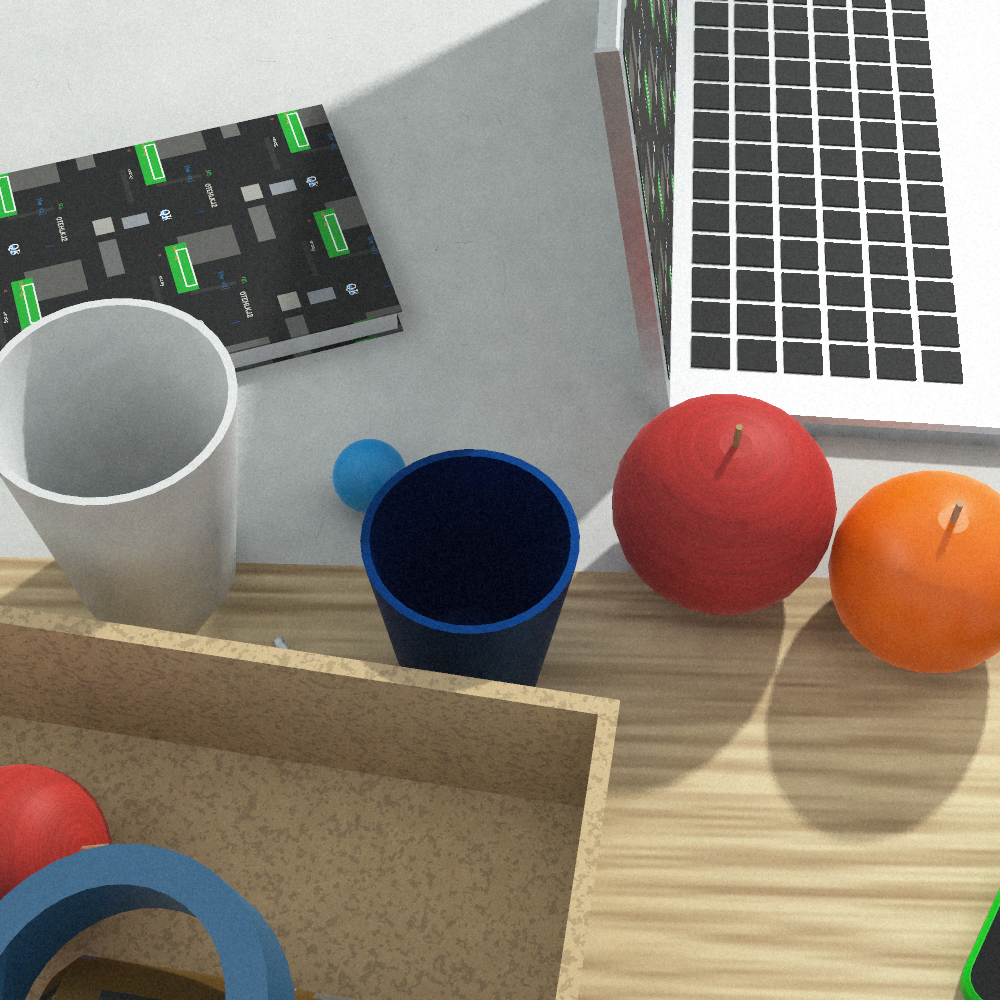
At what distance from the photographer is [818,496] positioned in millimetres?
607

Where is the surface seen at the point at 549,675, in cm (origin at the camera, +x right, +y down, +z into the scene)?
(1.8, 6.5, 63.7)

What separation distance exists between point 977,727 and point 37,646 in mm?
334

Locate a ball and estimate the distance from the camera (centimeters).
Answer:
(364,471), 65.6 centimeters

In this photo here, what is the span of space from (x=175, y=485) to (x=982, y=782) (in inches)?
11.91

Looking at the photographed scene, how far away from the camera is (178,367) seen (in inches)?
24.07

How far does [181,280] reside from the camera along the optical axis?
28.62 inches

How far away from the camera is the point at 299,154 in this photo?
0.77 meters

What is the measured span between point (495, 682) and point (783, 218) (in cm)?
29.8

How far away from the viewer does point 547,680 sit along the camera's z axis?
0.64 m

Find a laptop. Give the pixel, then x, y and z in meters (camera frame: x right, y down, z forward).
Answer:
(813, 206), at (0.138, -0.129, 0.757)

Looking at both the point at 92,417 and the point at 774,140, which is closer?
the point at 92,417

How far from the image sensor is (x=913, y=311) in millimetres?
724

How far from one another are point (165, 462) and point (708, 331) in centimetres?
23.0

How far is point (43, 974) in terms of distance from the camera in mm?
569

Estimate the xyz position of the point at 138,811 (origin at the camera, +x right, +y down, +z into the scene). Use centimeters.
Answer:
(-12.7, 10.9, 60.2)

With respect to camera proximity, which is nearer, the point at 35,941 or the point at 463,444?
the point at 35,941

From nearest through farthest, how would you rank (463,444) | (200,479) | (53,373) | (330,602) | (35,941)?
(35,941) → (200,479) → (53,373) → (330,602) → (463,444)

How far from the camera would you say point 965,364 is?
708mm
